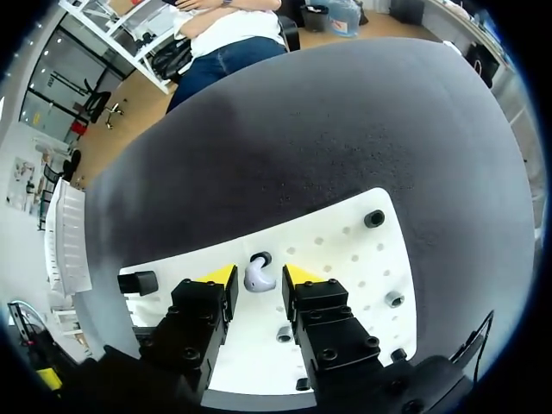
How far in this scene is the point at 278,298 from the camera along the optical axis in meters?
0.117

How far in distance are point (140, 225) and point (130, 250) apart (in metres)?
0.039

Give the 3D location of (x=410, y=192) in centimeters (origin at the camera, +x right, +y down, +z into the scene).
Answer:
(11.2, -0.6, 10.9)

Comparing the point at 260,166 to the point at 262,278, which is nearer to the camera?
the point at 262,278

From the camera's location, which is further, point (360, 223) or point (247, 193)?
point (247, 193)

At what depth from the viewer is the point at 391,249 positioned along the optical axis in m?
0.102

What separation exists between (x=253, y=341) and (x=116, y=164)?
12.31 inches

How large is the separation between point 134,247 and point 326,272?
0.210 meters

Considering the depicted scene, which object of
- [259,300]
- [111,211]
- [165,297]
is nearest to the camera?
[259,300]

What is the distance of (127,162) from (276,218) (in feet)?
0.787

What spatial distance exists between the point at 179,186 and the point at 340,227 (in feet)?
0.488

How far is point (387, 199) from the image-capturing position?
0.109 meters

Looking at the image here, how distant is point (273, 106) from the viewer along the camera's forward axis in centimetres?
15.5

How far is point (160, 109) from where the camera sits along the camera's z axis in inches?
54.98

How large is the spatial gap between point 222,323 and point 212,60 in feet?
2.457

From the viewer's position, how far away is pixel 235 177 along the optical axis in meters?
0.151

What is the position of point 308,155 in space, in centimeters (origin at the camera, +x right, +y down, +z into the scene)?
(3.3, -3.5, 13.7)

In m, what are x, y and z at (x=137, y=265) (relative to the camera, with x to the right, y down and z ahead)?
(-0.153, 0.077, 0.169)

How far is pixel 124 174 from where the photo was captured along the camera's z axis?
208mm

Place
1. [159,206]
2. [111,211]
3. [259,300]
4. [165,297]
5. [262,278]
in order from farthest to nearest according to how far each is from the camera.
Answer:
[111,211] → [159,206] → [165,297] → [259,300] → [262,278]

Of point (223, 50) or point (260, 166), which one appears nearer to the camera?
point (260, 166)

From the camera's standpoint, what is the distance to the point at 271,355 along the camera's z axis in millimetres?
107

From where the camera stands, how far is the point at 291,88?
15.5 centimetres
